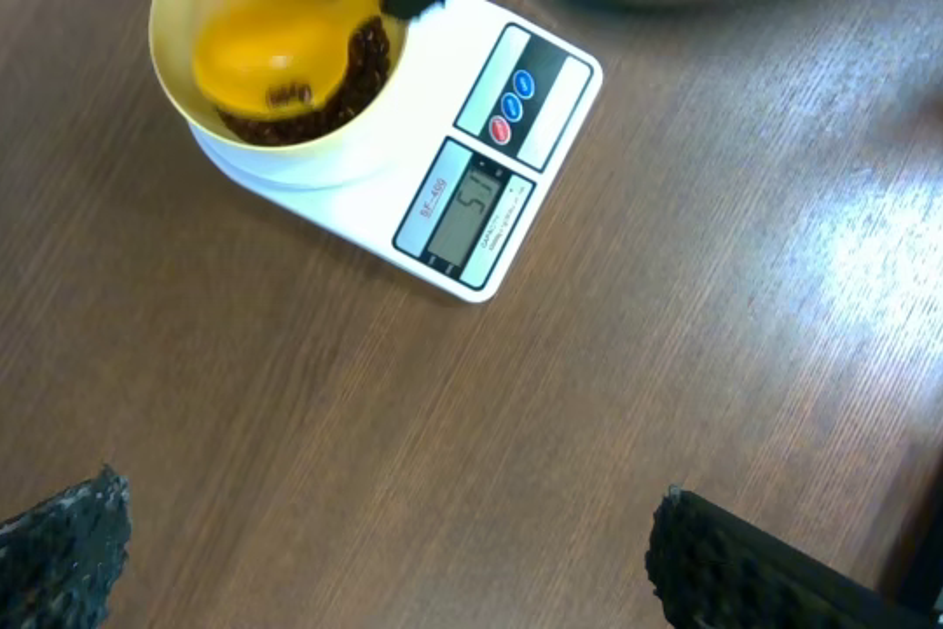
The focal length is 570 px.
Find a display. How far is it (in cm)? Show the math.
Pixel: (474, 200)
Edges: (443, 259), (486, 174)
Size in the image = √((486 - 443)² + (259 - 174)²) = 95 px
True size ≈ 5.2 cm
Distance = focal length × true size / size in the image = 570 × 5.2 / 95 = 31.2 cm
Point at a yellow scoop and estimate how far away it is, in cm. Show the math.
Pixel: (271, 42)
Edges: (194, 60), (346, 60)
Size in the image = 346 - 194 = 152 px
True size ≈ 6.8 cm
Distance = focal length × true size / size in the image = 570 × 6.8 / 152 = 25.5 cm
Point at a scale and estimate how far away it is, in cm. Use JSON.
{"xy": [451, 163], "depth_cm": 30.7}
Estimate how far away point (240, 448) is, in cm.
32.2
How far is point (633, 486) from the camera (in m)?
0.306
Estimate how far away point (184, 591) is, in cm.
31.7
